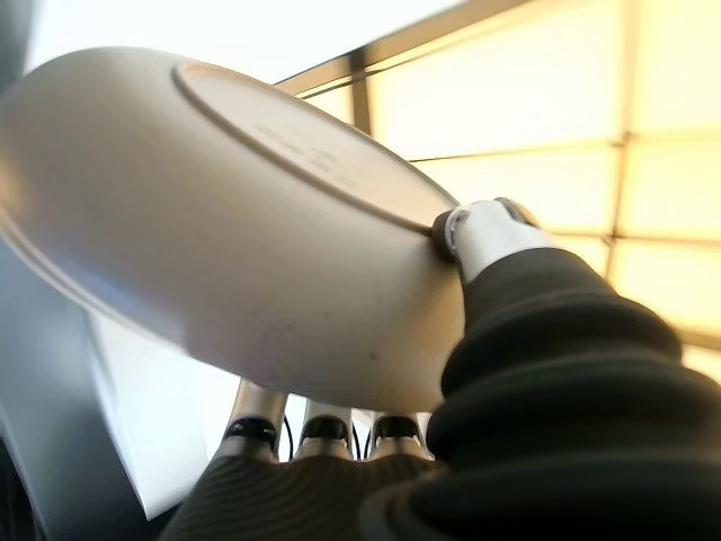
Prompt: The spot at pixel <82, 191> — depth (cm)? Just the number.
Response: 8.4

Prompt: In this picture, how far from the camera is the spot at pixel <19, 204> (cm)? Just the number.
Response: 8.3

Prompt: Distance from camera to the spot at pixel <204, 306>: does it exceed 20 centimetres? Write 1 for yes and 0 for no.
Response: 0

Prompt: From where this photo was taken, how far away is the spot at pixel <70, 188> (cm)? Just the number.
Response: 8.4

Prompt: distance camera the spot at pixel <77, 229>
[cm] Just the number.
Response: 8.3

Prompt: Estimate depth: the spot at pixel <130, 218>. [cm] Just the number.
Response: 8.4

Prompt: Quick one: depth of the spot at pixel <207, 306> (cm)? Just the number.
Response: 8.5

